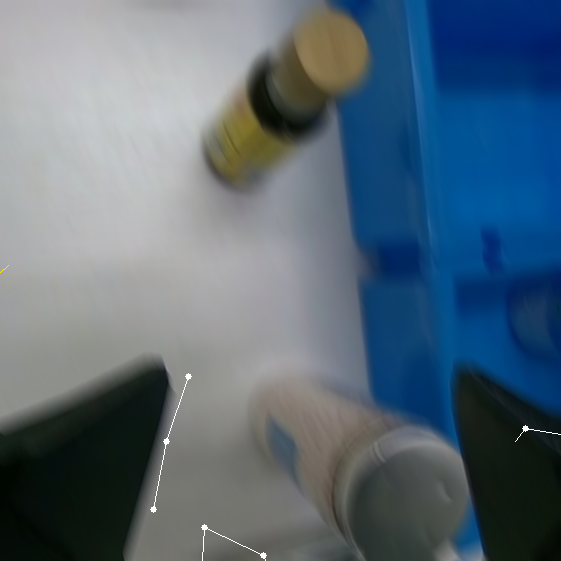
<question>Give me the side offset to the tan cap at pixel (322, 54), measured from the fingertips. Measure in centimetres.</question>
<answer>Estimate: 0.3 cm right.</answer>
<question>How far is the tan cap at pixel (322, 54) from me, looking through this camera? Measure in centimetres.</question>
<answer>Around 17.5 cm.</answer>
